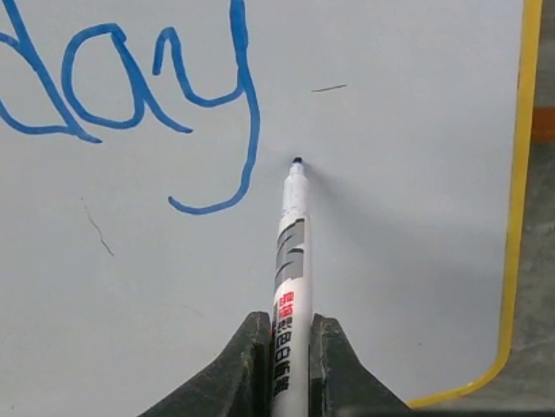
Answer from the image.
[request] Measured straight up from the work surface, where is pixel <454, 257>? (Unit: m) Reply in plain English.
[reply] It's 0.097 m up.
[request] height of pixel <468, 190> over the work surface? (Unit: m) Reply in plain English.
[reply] Its height is 0.121 m.
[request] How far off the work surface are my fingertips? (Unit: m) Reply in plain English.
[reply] The drop is 0.178 m.
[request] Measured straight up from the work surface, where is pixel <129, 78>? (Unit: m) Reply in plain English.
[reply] Its height is 0.173 m.
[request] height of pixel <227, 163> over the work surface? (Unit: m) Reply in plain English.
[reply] It's 0.146 m up.
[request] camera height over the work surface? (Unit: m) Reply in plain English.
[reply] The camera is at 0.327 m.
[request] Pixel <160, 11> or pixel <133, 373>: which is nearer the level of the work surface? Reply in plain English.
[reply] It's pixel <133, 373>.
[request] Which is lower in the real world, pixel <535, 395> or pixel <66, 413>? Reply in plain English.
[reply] Pixel <535, 395> is lower.
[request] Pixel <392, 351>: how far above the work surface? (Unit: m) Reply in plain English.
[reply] It's 0.059 m up.
